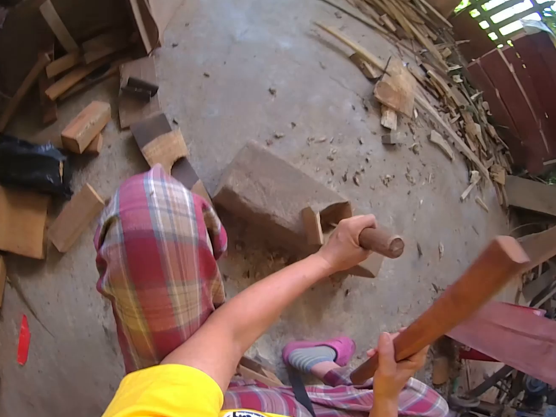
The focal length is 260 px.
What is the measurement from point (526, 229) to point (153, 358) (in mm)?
2857

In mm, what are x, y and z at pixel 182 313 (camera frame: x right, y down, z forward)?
(-94, 99, 224)

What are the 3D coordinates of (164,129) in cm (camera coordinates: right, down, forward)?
(-29.4, -20.3, 59.9)

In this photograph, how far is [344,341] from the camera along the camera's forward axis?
0.709m

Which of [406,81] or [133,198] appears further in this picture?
[406,81]

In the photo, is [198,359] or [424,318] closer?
[198,359]

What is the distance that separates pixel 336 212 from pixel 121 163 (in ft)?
1.830

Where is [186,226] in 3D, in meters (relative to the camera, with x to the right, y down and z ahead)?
(-0.078, 0.014, 0.209)

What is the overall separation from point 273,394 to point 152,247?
11.68 inches

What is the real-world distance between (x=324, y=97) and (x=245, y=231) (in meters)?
0.538

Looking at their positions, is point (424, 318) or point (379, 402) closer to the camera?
point (424, 318)

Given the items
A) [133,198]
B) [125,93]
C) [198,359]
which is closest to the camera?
[133,198]

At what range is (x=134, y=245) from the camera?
7.16 inches

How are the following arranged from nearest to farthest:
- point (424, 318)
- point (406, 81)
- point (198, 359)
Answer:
1. point (198, 359)
2. point (424, 318)
3. point (406, 81)

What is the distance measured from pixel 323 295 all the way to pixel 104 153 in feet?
2.456

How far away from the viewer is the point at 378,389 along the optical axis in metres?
0.282

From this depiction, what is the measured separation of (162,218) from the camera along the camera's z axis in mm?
192

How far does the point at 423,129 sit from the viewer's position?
107.9cm

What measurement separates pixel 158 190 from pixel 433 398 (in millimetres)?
585

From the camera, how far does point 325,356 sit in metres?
0.616

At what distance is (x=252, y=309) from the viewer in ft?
1.050

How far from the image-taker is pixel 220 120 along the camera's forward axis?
2.295ft

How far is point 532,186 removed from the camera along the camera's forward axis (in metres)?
1.266
